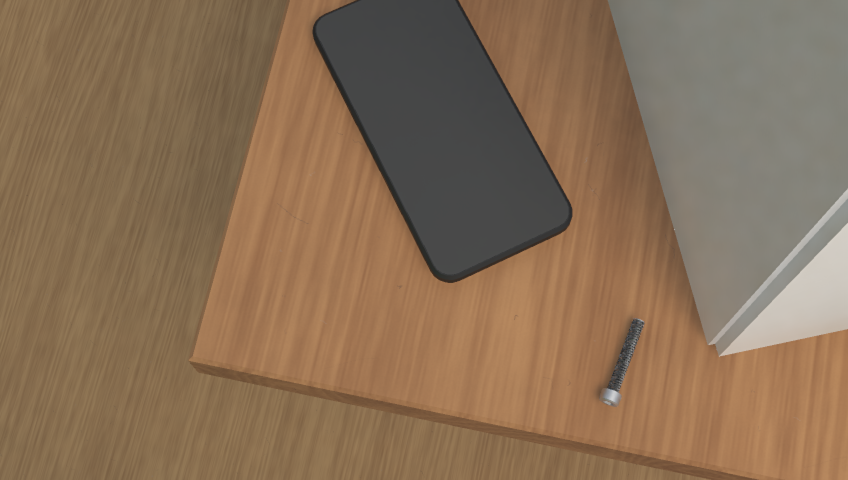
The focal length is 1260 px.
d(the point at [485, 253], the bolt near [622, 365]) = 80 mm
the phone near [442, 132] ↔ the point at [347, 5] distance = 83 mm
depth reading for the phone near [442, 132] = 600 mm
